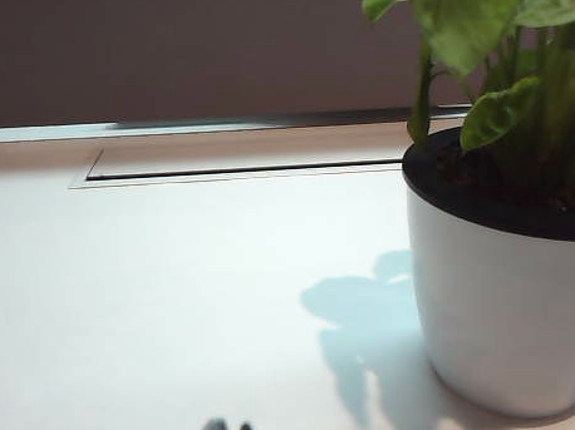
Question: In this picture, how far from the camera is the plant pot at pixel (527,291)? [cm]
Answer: 24.7 cm.

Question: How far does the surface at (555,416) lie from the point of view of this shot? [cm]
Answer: 30.5 cm.

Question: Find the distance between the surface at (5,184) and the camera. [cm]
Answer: 59.3 cm.

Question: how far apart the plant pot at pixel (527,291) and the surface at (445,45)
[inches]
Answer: 4.4 in.

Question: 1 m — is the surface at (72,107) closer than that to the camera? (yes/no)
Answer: Yes.

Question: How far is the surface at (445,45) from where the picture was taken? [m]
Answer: 0.205 m.

